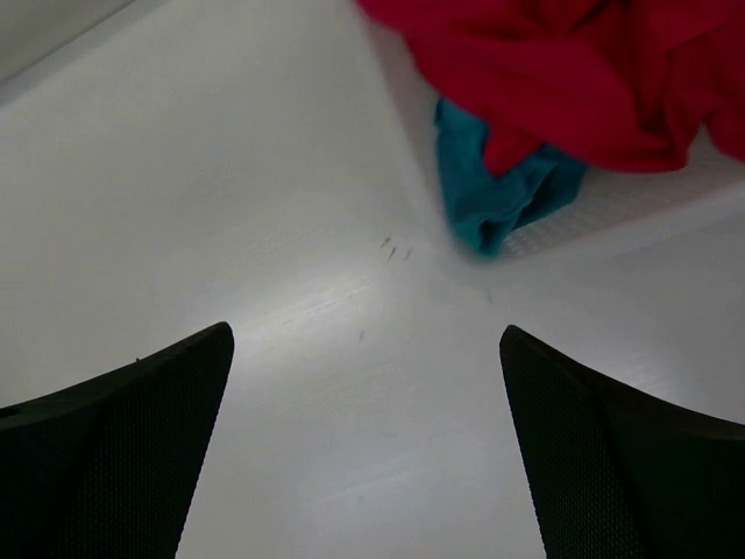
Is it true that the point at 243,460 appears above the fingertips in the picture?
no
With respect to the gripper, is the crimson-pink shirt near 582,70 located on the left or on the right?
right
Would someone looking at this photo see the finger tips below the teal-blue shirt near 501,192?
yes
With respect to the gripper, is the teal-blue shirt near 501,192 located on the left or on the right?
right
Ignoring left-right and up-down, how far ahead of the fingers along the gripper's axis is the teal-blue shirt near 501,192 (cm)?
17.4 cm
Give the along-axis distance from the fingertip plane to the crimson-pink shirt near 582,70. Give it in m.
0.195 m
